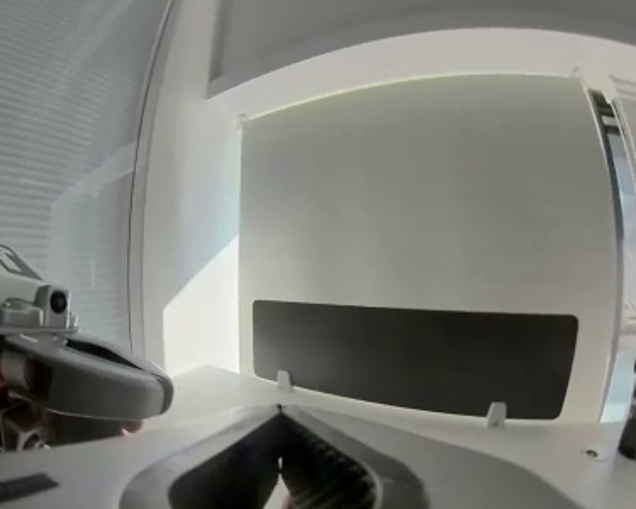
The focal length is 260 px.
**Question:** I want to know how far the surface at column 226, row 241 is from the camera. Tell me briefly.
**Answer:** Maybe 94.9 centimetres.

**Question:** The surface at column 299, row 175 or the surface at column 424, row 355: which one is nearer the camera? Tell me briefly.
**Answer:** Looks like the surface at column 424, row 355.

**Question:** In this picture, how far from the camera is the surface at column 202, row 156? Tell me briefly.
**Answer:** Roughly 86.2 centimetres.

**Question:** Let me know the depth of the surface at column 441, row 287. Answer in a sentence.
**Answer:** That's 70.4 centimetres.

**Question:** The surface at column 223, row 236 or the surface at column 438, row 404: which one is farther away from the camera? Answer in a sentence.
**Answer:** The surface at column 223, row 236 is further away.

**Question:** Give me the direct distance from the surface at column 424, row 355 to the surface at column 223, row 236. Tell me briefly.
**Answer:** Somewhere around 78.2 centimetres.

